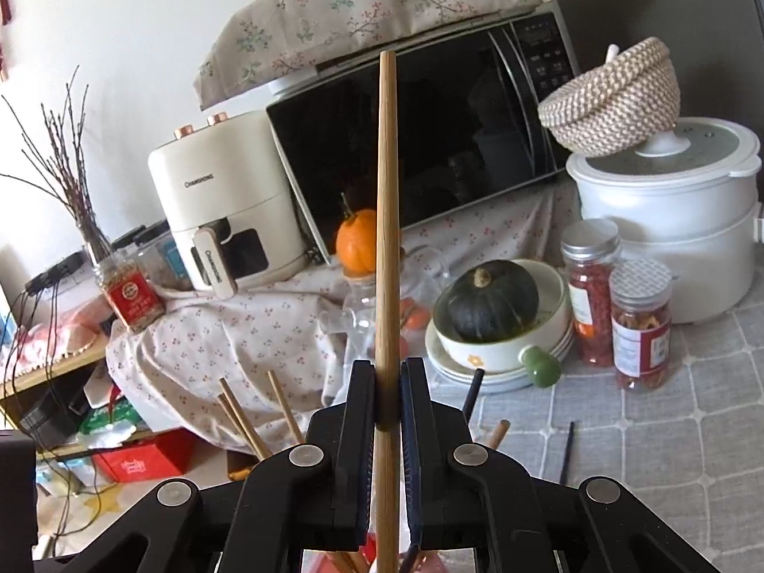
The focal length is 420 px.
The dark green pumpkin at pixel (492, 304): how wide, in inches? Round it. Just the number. 4
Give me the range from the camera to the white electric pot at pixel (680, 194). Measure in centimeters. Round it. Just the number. 32
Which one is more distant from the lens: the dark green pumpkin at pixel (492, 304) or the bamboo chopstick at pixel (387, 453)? dark green pumpkin
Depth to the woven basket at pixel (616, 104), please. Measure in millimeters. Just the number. 357
